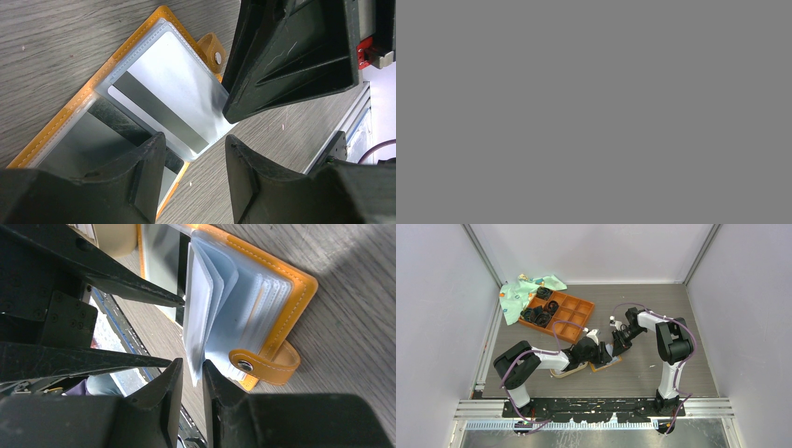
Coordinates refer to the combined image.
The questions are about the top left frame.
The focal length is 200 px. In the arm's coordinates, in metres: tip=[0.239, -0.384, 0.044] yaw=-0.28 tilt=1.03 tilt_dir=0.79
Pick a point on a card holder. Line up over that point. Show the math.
Card holder: pixel (75, 113)
Spot straight below the gripper: (189, 136)
Gap right in the picture ≈ -0.074 m
Gap up in the picture ≈ 0.019 m
Picture right, in the arm's axes = (cos(yaw), sin(yaw)) = (cos(-0.28), sin(-0.28)) = (0.961, -0.276)
Picture up, in the arm's axes = (-sin(yaw), cos(yaw)) = (0.276, 0.961)
Move = gap right · picture right + gap up · picture up = -0.074 · (0.961, -0.276) + 0.019 · (0.276, 0.961) = (-0.066, 0.039) m
Goal = tip + move = (0.239, -0.384) + (-0.066, 0.039) = (0.173, -0.345) m
Length of the move = √((-0.066)² + 0.039²) = 0.077 m
Lined up before the move (within 0.02 m)? 0.077 ≥ 0.02, so no
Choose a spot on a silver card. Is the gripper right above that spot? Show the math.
Silver card: pixel (173, 93)
Spot straight below the gripper: (189, 136)
Gap right in the picture ≈ -0.018 m
Gap up in the picture ≈ 0.031 m
Picture right, in the arm's axes = (cos(yaw), sin(yaw)) = (cos(-0.28), sin(-0.28)) = (0.961, -0.276)
Picture up, in the arm's axes = (-sin(yaw), cos(yaw)) = (0.276, 0.961)
Move = gap right · picture right + gap up · picture up = -0.018 · (0.961, -0.276) + 0.031 · (0.276, 0.961) = (-0.009, 0.035) m
Goal = tip + move = (0.239, -0.384) + (-0.009, 0.035) = (0.230, -0.349) m
Length of the move = √((-0.009)² + 0.035²) = 0.036 m
Lined up (within 0.02 m)? 0.036 ≥ 0.02, so no
